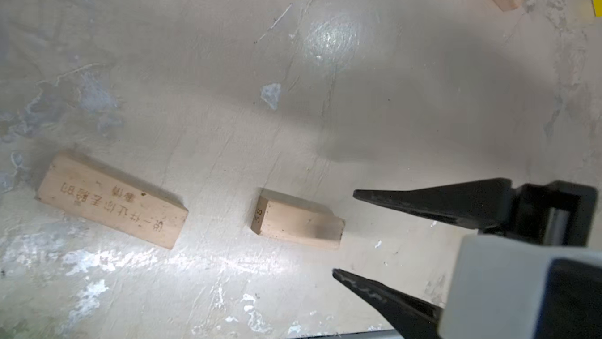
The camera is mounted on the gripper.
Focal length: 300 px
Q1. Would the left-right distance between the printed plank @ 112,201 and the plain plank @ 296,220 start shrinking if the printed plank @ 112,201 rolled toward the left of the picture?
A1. No

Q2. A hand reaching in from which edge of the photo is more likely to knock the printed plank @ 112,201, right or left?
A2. Left

